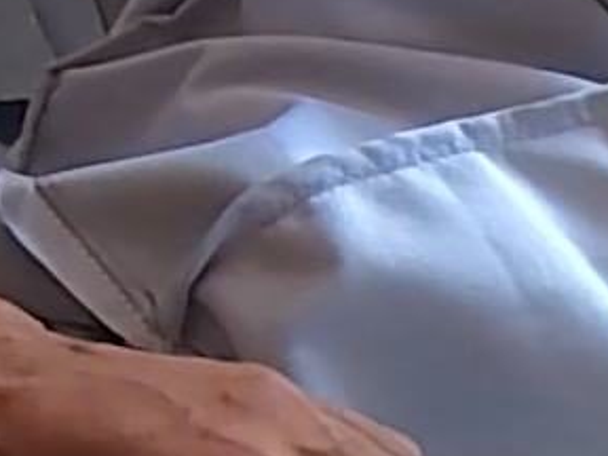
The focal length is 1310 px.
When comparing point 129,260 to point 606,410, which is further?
point 129,260

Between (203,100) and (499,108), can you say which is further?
(203,100)

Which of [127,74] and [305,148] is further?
[127,74]

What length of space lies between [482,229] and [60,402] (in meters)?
0.16

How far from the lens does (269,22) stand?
52.2 centimetres

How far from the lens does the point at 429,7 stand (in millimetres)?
497

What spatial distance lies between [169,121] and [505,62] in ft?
0.44

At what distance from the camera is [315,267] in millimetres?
421

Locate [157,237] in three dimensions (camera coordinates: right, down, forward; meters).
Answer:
(-0.051, 0.003, 0.461)

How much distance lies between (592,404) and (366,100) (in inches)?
5.58

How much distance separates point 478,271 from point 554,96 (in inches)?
3.13

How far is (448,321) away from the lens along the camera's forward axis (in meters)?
0.42

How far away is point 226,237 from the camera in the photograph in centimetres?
44.0

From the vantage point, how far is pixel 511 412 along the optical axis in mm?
424

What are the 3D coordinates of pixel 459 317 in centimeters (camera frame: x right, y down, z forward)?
(5.0, 2.9, 42.1)

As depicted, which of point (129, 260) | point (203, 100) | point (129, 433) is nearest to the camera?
point (129, 433)

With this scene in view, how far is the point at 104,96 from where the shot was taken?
0.56m

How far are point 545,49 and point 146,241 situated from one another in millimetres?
162

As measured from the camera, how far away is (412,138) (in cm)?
44.5

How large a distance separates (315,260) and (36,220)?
114mm

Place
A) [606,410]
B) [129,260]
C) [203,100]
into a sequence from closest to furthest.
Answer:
[606,410]
[129,260]
[203,100]

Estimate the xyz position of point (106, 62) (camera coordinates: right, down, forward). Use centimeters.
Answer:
(-8.2, -6.9, 55.5)

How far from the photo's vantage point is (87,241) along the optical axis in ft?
1.55
